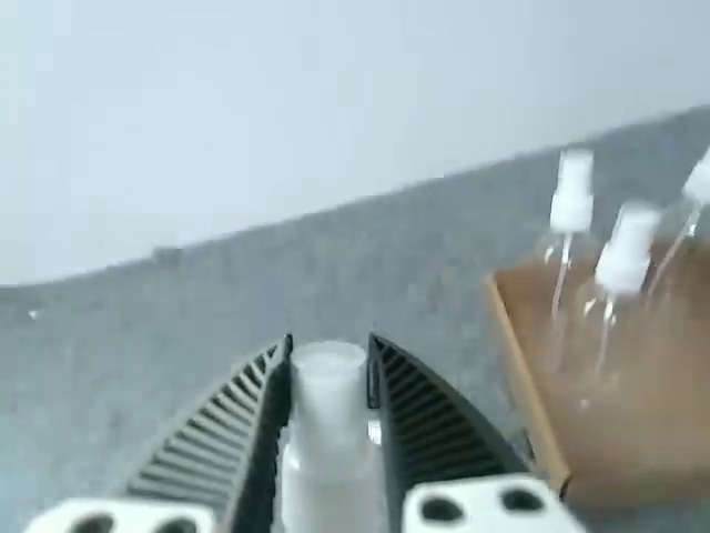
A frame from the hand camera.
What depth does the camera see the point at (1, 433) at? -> Its depth is about 48.4 centimeters.
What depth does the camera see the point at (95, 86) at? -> Its depth is about 53.1 centimeters.
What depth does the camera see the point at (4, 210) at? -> Its depth is about 63.7 centimeters.
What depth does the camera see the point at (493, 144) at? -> Its depth is about 62.7 centimeters.
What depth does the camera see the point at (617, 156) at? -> Its depth is about 57.0 centimeters.
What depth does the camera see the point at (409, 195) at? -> Its depth is about 62.5 centimeters.
